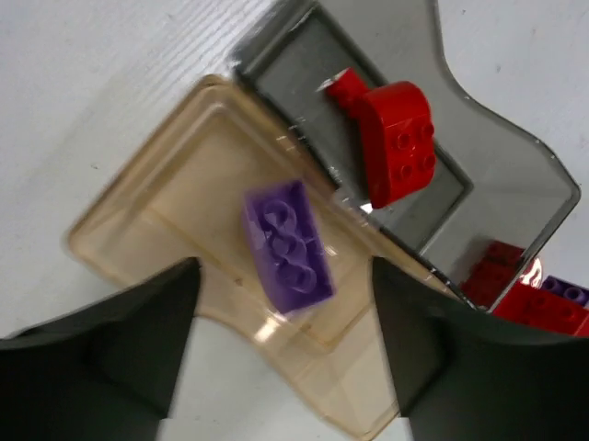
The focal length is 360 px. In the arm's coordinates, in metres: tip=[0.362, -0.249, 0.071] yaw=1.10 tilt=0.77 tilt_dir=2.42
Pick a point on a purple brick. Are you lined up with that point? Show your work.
Purple brick: at (287, 246)
Where the gripper would land, going straight down: (276, 256)
Error right in the image ≈ 0.006 m
Error up in the image ≈ 0.004 m
Image right, in the arm's axes = (cos(yaw), sin(yaw)) = (cos(1.10), sin(1.10)) = (0.454, 0.891)
Image up, in the arm's axes = (-sin(yaw), cos(yaw)) = (-0.891, 0.454)
Move = error right × image right + error up × image up = 0.006 × (0.454, 0.891) + 0.004 × (-0.891, 0.454) = (-0.001, 0.007) m
New position = tip + move = (0.362, -0.249) + (-0.001, 0.007) = (0.361, -0.242) m
Length of the move = √((-0.001)² + 0.007²) = 0.007 m
Lined up (within 0.02 m)? 0.007 < 0.02, so yes
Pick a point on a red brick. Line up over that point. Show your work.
Red brick: at (398, 140)
Where the gripper would land, going straight down: (276, 256)
Error right in the image ≈ 0.062 m
Error up in the image ≈ 0.053 m
Image right, in the arm's axes = (cos(yaw), sin(yaw)) = (cos(1.10), sin(1.10)) = (0.454, 0.891)
Image up, in the arm's axes = (-sin(yaw), cos(yaw)) = (-0.891, 0.454)
Move = error right × image right + error up × image up = 0.062 × (0.454, 0.891) + 0.053 × (-0.891, 0.454) = (-0.019, 0.079) m
New position = tip + move = (0.362, -0.249) + (-0.019, 0.079) = (0.343, -0.170) m
Length of the move = √((-0.019)² + 0.079²) = 0.081 m
Lined up to begin with (within 0.02 m)? 0.081 ≥ 0.02, so no
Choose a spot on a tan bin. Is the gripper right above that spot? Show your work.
Tan bin: at (157, 207)
Where the gripper would land, going straight down: (276, 256)
Error right in the image ≈ -0.054 m
Error up in the image ≈ 0.021 m
Image right, in the arm's axes = (cos(yaw), sin(yaw)) = (cos(1.10), sin(1.10)) = (0.454, 0.891)
Image up, in the arm's axes = (-sin(yaw), cos(yaw)) = (-0.891, 0.454)
Move = error right × image right + error up × image up = -0.054 × (0.454, 0.891) + 0.021 × (-0.891, 0.454) = (-0.043, -0.039) m
New position = tip + move = (0.362, -0.249) + (-0.043, -0.039) = (0.319, -0.288) m
Length of the move = √((-0.043)² + (-0.039)²) = 0.058 m
Lined up (within 0.02 m)? 0.058 ≥ 0.02, so no
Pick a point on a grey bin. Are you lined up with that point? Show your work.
Grey bin: at (515, 184)
Where the gripper would land, going straight down: (276, 256)
Error right in the image ≈ 0.170 m
Error up in the image ≈ 0.028 m
Image right, in the arm's axes = (cos(yaw), sin(yaw)) = (cos(1.10), sin(1.10)) = (0.454, 0.891)
Image up, in the arm's axes = (-sin(yaw), cos(yaw)) = (-0.891, 0.454)
Move = error right × image right + error up × image up = 0.170 × (0.454, 0.891) + 0.028 × (-0.891, 0.454) = (0.052, 0.164) m
New position = tip + move = (0.362, -0.249) + (0.052, 0.164) = (0.414, -0.085) m
Length of the move = √(0.052² + 0.164²) = 0.172 m
Lined up (within 0.02 m)? 0.172 ≥ 0.02, so no
